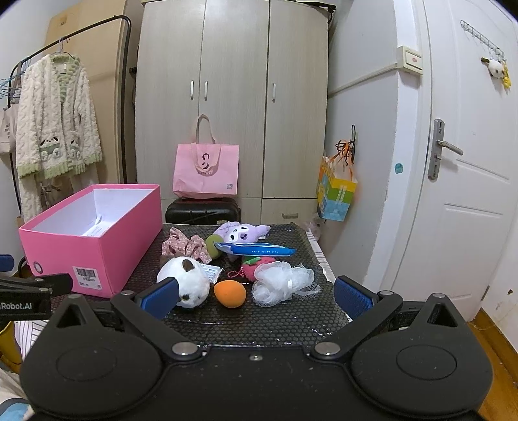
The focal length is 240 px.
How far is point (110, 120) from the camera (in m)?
1.132
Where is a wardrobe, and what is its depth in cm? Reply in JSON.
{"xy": [243, 63], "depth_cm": 104.5}
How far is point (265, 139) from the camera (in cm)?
122.3
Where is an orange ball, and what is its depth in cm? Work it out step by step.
Pixel: (229, 293)
Edge pixels: (227, 279), (233, 308)
Size in pixels = √((233 - 227)² + (308 - 279)²) = 30 px
Real size ≈ 4.1 cm
Depth = focal length · real size / size in pixels = 240 · 4.1 / 30 = 32.8 cm
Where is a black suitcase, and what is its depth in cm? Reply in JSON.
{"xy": [216, 211], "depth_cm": 111.3}
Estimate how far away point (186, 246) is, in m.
0.408
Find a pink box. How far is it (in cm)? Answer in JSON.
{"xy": [83, 230], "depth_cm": 48.7}
